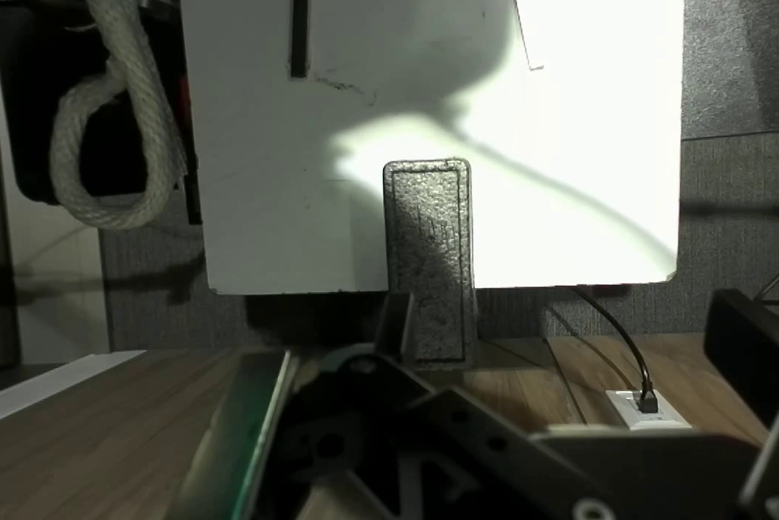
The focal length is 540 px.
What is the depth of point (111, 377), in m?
1.06
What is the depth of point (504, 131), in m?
0.33
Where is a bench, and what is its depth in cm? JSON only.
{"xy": [283, 233], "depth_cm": 34.5}
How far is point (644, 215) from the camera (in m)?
0.33
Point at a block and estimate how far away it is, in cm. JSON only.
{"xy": [429, 238], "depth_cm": 32.7}
